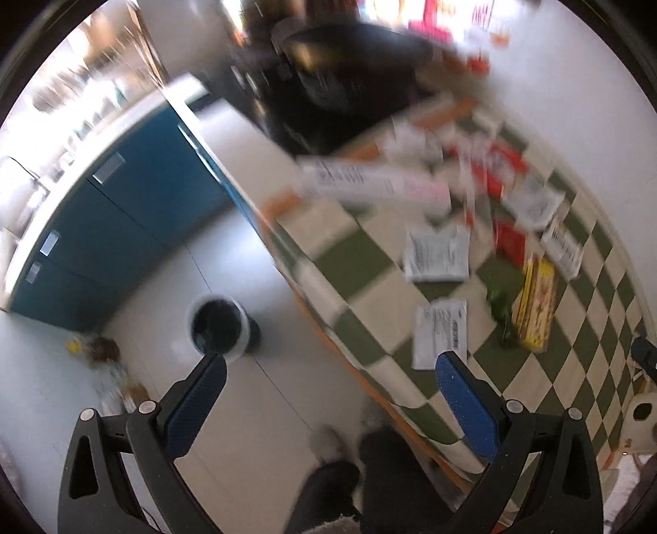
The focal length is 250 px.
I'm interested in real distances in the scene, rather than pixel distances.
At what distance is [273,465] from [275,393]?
1.186 feet

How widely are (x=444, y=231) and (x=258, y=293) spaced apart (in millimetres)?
956

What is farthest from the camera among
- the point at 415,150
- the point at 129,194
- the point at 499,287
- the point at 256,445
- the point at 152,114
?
the point at 256,445

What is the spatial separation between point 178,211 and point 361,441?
133.3 centimetres

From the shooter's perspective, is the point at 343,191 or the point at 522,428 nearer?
the point at 522,428

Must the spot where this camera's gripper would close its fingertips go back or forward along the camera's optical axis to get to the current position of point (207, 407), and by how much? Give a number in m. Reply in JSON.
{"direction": "back", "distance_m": 0.039}

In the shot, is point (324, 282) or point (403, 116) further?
point (403, 116)

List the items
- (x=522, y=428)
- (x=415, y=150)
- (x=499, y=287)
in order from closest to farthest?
1. (x=522, y=428)
2. (x=499, y=287)
3. (x=415, y=150)

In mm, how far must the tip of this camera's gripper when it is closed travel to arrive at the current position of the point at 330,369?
948

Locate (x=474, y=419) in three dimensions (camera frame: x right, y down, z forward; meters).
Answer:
(0.055, 0.053, 0.073)

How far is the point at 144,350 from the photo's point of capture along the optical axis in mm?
1067

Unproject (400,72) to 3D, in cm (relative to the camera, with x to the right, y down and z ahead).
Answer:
(13.0, -38.4, 33.3)

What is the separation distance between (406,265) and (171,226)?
1187 millimetres

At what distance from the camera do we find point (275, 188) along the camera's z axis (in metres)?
0.354

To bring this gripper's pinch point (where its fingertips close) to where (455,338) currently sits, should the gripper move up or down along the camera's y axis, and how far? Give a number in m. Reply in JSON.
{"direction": "down", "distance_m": 0.037}

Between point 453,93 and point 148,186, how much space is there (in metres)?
1.102

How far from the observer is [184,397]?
0.257 feet

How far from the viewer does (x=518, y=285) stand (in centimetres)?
28.8

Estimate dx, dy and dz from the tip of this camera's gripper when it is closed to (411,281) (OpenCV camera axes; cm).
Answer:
(10.0, -3.2, 17.0)

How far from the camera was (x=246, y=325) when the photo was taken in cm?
83.1

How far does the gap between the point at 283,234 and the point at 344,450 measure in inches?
38.87

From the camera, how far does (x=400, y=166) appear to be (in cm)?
35.7

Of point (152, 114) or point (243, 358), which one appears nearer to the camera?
point (152, 114)

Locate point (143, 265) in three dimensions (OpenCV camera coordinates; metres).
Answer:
(-1.007, -0.080, 1.081)

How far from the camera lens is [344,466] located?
29.34 inches

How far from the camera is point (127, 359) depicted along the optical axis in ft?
3.457

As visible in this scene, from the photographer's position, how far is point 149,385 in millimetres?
1009
